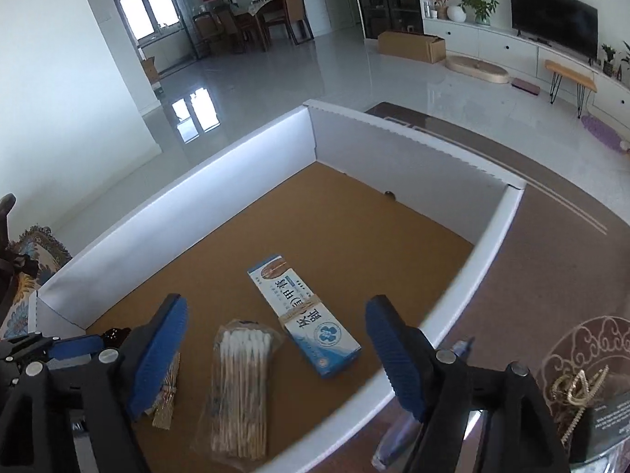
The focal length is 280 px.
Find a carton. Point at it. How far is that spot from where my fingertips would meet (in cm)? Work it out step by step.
Where the fingertips would meet: pixel (277, 298), depth ≈ 12.9 cm
Carton: pixel (304, 317), depth ≈ 21.4 cm
Ahead = object depth − fingertip depth = 21.4 − 12.9 = 8.5 cm
Right of the fingertips ≈ 2.3 cm
Down from the fingertips ≈ 4.0 cm
Distance = √(ahead² + right² + down²) = √(8.5² + 2.3² + 4.0²) = 9.7 cm
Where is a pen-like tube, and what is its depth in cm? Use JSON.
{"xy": [396, 437], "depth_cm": 15.6}
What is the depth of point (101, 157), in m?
1.631
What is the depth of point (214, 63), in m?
3.873
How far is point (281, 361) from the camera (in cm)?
22.0
